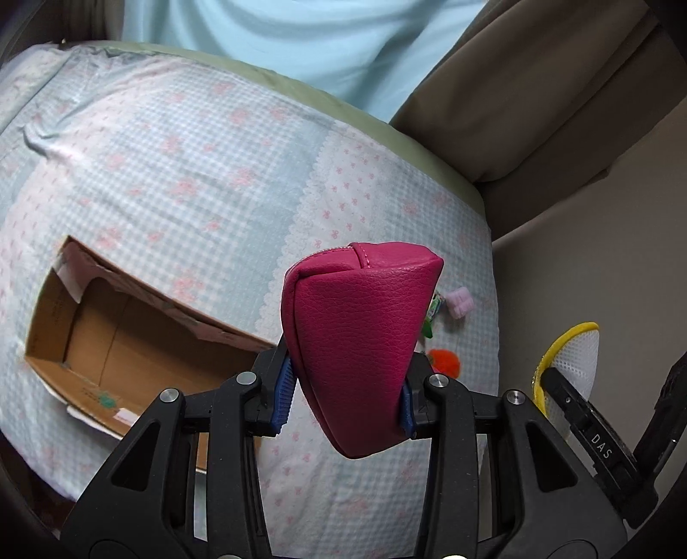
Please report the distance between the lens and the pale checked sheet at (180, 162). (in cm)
38.3
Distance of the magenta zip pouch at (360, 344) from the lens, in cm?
8.2
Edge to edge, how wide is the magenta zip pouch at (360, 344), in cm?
4.5
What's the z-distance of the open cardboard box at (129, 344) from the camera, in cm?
26.1
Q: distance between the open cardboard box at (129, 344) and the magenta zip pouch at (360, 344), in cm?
35.8
